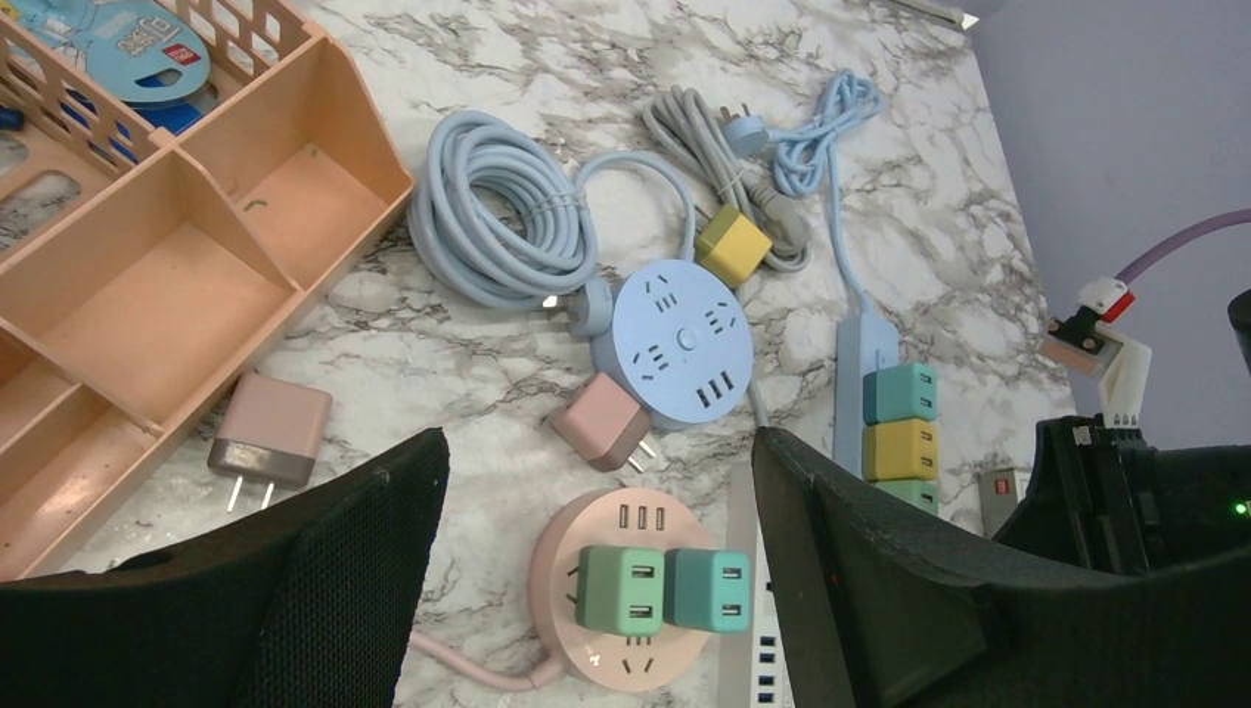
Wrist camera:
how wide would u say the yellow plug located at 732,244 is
Around 4.3 centimeters, I'd say.

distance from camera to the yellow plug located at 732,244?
44.4 centimeters or so.

